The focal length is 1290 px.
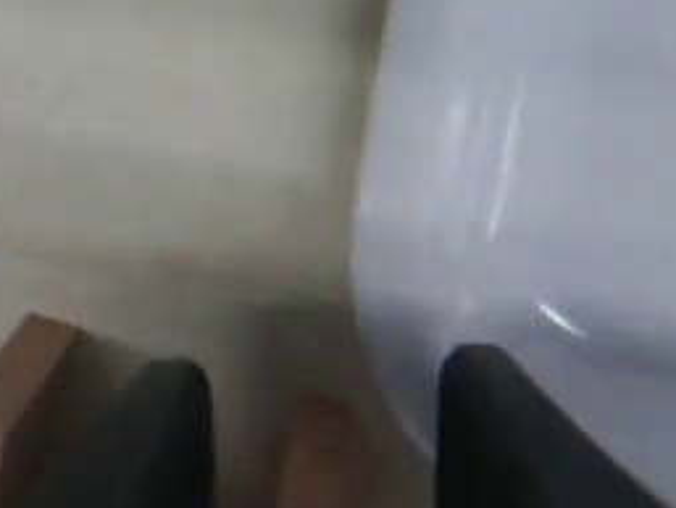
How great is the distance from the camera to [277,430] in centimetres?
14.4

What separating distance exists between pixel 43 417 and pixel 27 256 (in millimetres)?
17

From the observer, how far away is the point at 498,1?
12.5cm

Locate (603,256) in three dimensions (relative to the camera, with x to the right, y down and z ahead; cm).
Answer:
(2.7, 0.0, 13.3)

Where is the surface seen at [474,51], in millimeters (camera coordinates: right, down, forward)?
(13, -20, 127)

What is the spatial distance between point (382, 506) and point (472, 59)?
0.169 ft

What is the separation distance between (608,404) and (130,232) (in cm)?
5.3

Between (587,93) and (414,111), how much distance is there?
17 millimetres

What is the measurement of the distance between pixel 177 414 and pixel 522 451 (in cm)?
2.7

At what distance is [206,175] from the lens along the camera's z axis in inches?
5.32

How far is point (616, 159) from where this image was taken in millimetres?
130

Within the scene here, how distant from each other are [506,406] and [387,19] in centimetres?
4.2

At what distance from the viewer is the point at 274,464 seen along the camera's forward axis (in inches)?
5.73

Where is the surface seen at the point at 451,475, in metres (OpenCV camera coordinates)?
(0.009, 0.018, 0.111)

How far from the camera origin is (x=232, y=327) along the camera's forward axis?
14.1 centimetres

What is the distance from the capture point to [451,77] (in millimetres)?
128

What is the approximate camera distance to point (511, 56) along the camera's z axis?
5.01 inches

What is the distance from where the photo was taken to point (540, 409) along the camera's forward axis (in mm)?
105
